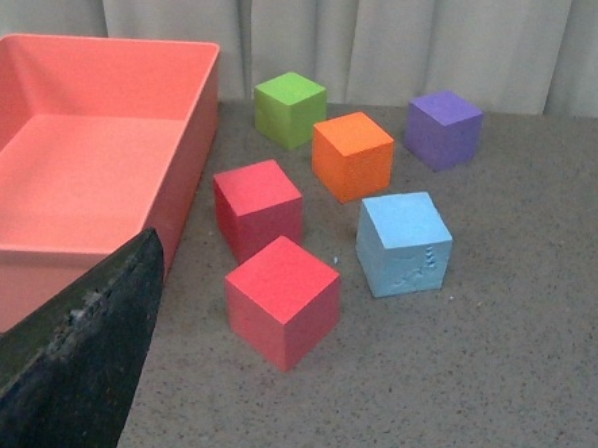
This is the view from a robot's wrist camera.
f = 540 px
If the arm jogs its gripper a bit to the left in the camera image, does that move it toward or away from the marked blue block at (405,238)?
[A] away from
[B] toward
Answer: [A]
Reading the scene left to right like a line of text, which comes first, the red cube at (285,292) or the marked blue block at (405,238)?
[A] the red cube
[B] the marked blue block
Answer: [A]
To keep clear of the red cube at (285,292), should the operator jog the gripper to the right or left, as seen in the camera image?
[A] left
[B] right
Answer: [B]
